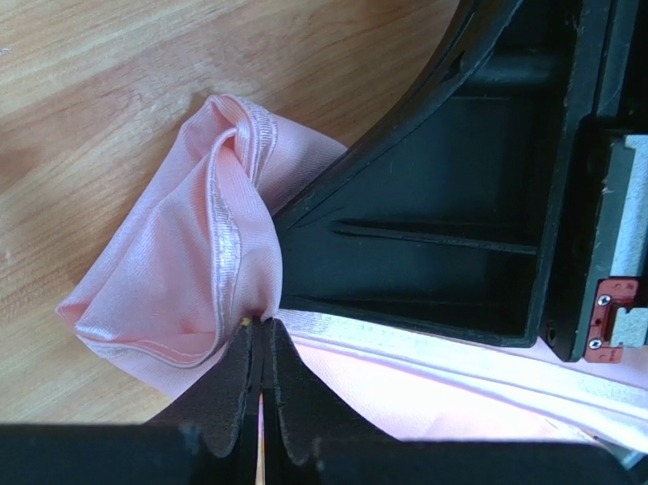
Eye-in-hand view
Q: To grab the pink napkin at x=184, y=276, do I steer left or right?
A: It's left for the pink napkin at x=184, y=276.
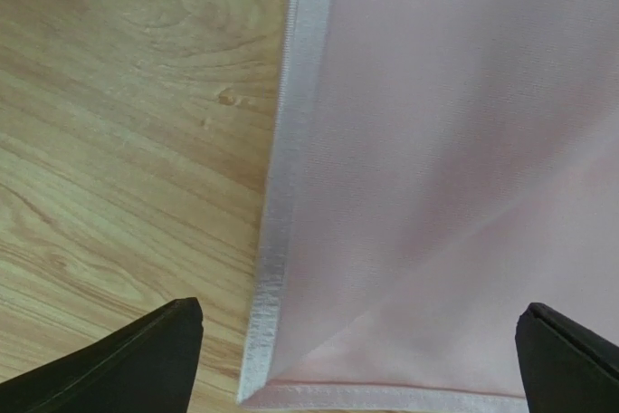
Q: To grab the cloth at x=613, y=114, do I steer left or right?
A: It's right for the cloth at x=613, y=114.
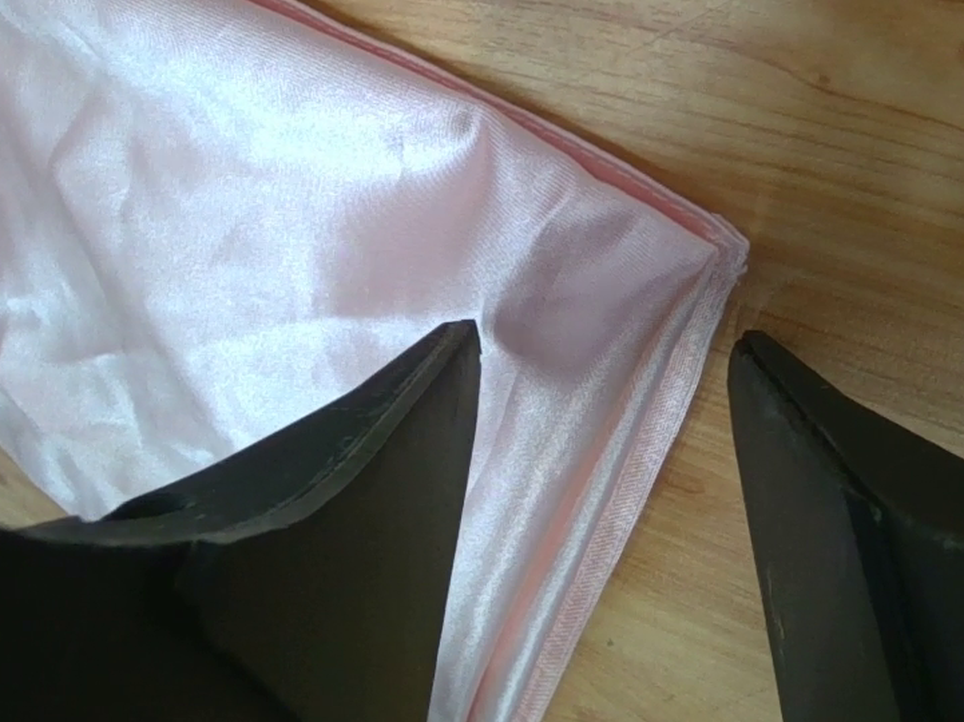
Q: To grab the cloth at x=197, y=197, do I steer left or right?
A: It's left for the cloth at x=197, y=197.
